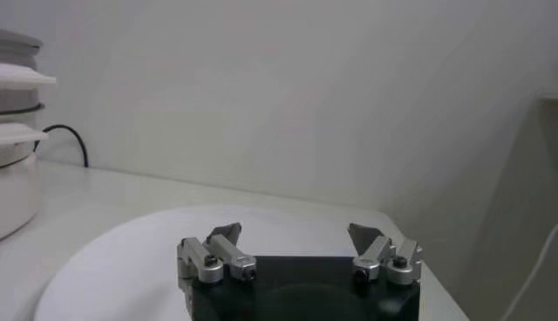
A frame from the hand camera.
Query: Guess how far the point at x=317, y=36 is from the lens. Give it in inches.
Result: around 20.8 in
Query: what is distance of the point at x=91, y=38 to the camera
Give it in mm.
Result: around 556 mm
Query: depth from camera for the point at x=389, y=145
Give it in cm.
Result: around 56.8 cm
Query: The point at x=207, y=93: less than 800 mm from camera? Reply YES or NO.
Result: YES
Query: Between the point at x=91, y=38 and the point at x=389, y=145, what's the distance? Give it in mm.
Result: around 625 mm
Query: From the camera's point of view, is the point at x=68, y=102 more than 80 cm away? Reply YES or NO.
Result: NO
